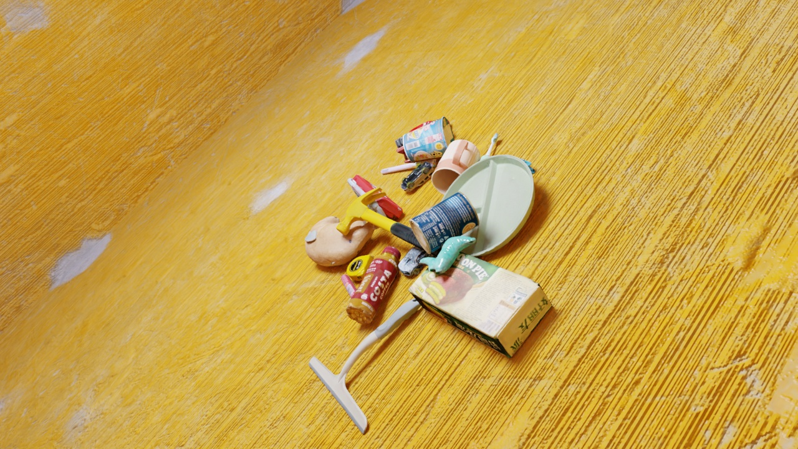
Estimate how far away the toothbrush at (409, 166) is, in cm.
147.1
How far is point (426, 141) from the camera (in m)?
1.34
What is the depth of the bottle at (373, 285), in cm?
115.3
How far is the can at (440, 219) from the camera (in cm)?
106.8
